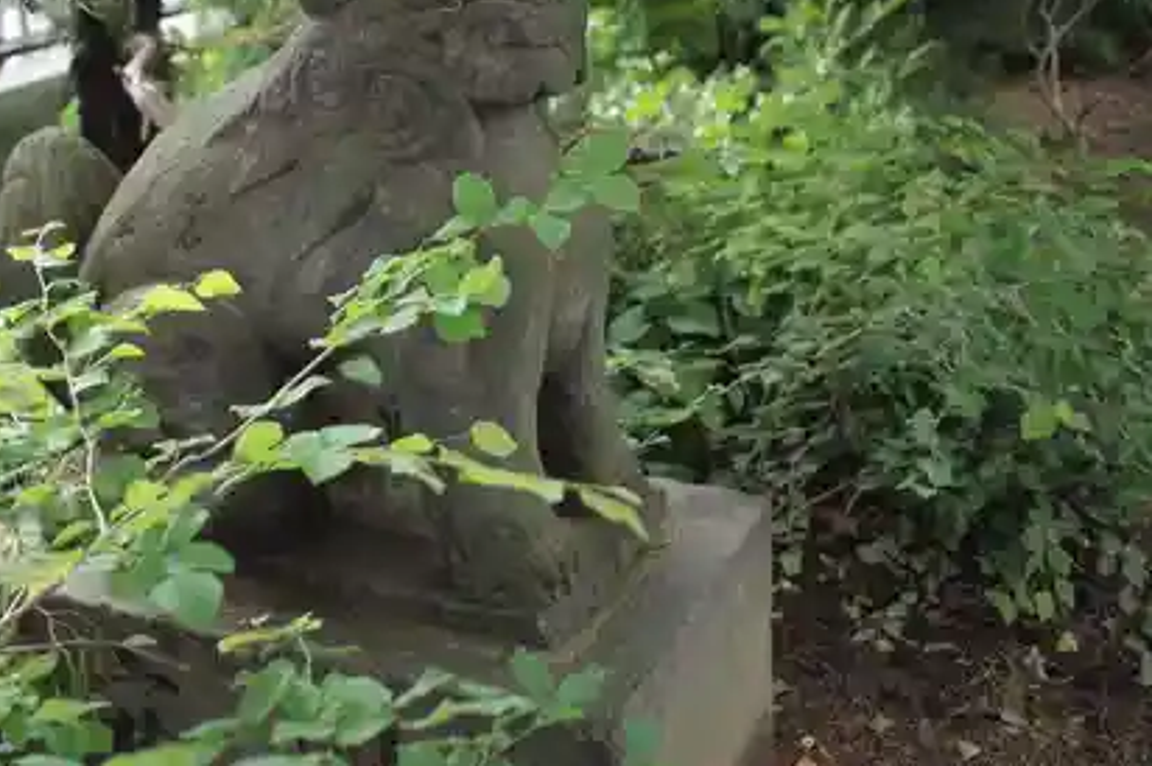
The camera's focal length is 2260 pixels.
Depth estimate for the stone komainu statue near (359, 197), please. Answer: 2.03 m.
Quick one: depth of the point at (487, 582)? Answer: 2.06 m.
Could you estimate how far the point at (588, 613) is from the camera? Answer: 2.10 m.
